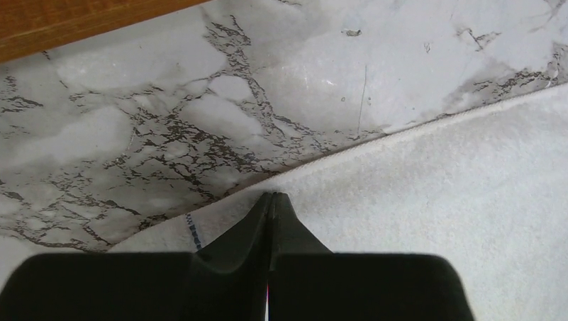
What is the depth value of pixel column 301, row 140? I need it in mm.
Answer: roughly 150 mm
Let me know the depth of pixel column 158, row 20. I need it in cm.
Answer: roughly 11.4 cm
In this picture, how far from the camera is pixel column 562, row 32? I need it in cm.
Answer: roughly 19.4 cm
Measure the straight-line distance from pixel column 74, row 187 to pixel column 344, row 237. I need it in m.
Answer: roughly 0.132 m
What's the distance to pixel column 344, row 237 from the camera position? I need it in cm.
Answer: roughly 17.3 cm
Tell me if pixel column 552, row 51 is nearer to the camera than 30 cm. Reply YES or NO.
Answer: YES
